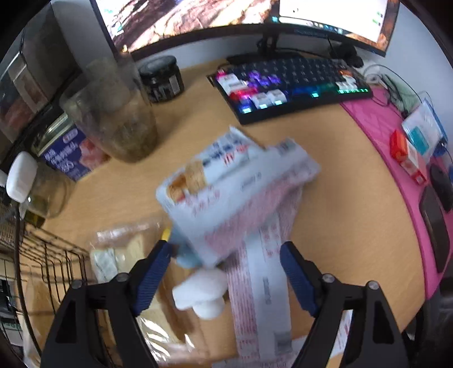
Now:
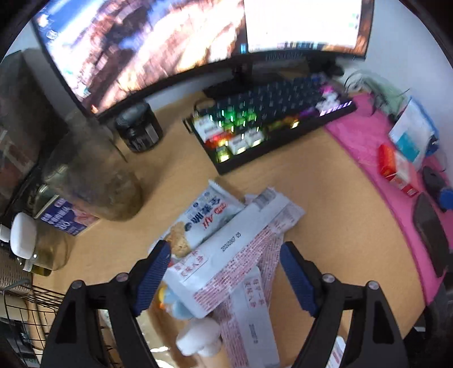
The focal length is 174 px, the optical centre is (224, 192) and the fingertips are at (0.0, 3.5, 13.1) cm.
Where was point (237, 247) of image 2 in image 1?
[257, 187]
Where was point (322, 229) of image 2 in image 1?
[336, 191]
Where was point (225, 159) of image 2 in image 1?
[247, 112]
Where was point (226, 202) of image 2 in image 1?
[248, 144]
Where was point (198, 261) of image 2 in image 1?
[213, 197]
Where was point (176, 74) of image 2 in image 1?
[211, 27]
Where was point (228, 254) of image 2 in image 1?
[247, 194]
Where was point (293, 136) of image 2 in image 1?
[313, 104]
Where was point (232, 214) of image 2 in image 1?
[253, 156]
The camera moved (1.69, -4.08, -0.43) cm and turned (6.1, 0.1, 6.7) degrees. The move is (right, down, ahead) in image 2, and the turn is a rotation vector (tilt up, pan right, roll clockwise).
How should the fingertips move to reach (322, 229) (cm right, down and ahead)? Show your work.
In image 1: (336, 191)
Lens distortion: too large to triangulate
Estimated depth ≈ 17.2 cm
Right of the camera ≈ 11.1 cm
Down from the camera ≈ 4.2 cm
Offset = (right, down, depth) − fingertips = (11.1, 4.2, 17.2) − (0.0, 3.5, 13.1) = (11.1, 0.7, 4.1) cm
Between the fingers? no
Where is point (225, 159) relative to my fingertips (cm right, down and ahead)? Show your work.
In image 1: (247, 112)
Lens distortion: too large to triangulate
Estimated depth ≈ 21.0 cm
Right of the camera = (x − centre x) × depth / focal length = (225 − 224) × 21.0 / 174 = 0.1 cm
Down from the camera = (y − centre y) × depth / focal length = (159 − 192) × 21.0 / 174 = -4.0 cm
Offset = (right, down, depth) − fingertips = (0.1, -4.0, 21.0) − (0.0, 3.5, 13.1) = (0.1, -7.5, 7.9) cm
Between the fingers? no
